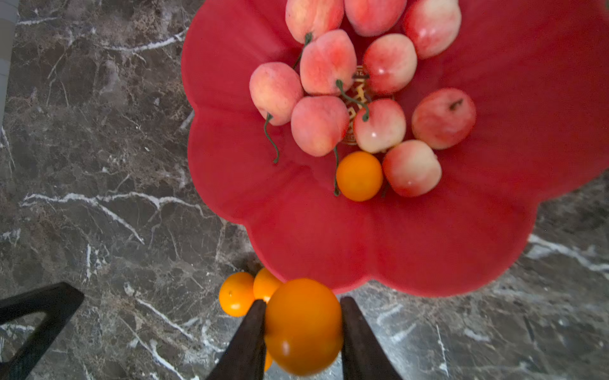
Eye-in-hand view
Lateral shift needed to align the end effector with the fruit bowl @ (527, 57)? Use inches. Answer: For the fruit bowl @ (527, 57): 4.9 inches to the right.
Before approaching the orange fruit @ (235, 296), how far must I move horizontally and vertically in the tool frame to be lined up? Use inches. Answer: In the gripper's own frame, pointing the fingers straight at the orange fruit @ (235, 296) calls for a shift of 2.2 inches to the left and 2.5 inches down.
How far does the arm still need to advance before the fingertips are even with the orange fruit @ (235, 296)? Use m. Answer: It's 0.056 meters.
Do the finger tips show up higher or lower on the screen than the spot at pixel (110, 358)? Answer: In the picture, the finger tips appear higher than the spot at pixel (110, 358).
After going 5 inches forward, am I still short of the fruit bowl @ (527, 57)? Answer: no
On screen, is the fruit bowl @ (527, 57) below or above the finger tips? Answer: The fruit bowl @ (527, 57) appears above the finger tips in the picture.
